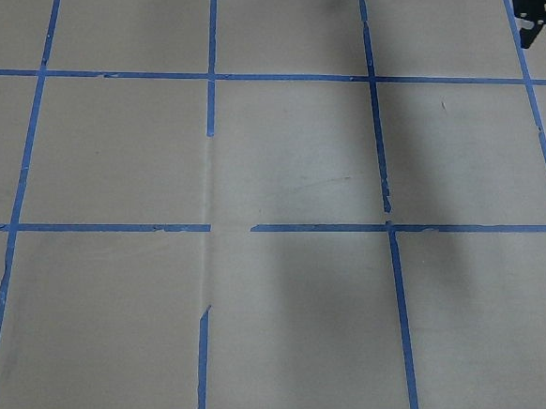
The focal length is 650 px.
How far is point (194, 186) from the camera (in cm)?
87.8
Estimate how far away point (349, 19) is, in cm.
103.8
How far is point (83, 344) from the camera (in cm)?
77.2
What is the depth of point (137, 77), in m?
0.960
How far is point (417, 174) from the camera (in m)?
0.907
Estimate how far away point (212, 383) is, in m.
0.759
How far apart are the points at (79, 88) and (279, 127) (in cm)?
29.5
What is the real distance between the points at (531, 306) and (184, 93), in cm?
54.5
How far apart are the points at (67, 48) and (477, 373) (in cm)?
71.9
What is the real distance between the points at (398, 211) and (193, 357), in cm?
32.4
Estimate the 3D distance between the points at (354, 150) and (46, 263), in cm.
43.5
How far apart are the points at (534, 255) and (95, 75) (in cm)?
65.8
